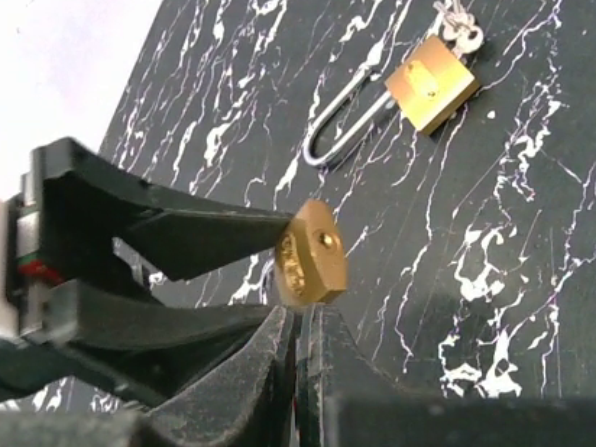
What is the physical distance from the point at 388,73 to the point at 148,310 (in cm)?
25.7

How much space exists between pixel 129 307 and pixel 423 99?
220 millimetres

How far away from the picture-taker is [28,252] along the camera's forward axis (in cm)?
21.3

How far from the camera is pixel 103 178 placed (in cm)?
24.8

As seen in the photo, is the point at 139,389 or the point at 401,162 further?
the point at 401,162

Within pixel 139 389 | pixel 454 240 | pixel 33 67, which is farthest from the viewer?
pixel 33 67

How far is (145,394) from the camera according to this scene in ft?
0.714

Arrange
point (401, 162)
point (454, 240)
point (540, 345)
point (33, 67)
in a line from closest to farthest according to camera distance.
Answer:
point (540, 345) < point (454, 240) < point (401, 162) < point (33, 67)

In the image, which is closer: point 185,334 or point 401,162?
point 185,334

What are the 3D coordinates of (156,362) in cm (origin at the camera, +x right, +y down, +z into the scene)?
(-5.5, 5.4, 22.3)

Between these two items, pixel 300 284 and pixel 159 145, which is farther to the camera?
pixel 159 145

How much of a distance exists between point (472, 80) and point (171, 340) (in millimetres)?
225

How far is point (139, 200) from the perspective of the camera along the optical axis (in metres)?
0.256

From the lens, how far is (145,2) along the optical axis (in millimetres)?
753

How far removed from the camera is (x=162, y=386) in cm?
22.2

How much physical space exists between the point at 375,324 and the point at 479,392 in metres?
0.079

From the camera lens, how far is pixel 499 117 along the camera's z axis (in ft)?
1.055

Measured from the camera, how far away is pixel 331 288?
0.825ft

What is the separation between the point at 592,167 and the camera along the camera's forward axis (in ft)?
0.896

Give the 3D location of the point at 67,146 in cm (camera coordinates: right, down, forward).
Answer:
(-9.5, -3.1, 24.1)

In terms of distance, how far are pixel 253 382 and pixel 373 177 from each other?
0.299 m

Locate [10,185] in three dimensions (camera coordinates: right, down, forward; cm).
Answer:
(-34.9, -4.5, 71.4)

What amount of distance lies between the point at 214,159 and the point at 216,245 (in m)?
0.254
